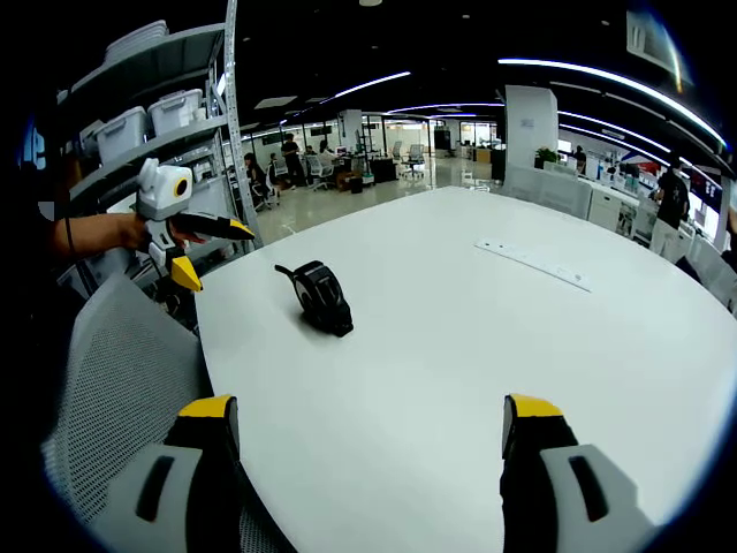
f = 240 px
### How far away from the viewer does the tape measure at 320,298 sit in m?
About 0.312 m.

### How far away from the viewer does the spot at pixel 380,182 sit in m?
About 4.931 m.

### How far away from the viewer does the spot at pixel 337,166 sit in m?
About 4.722 m.

### How far away from the viewer does the spot at pixel 356,229 sit in m?
About 0.669 m.

### How far away from the viewer does the spot at pixel 289,105 sit in m?
About 4.413 m.

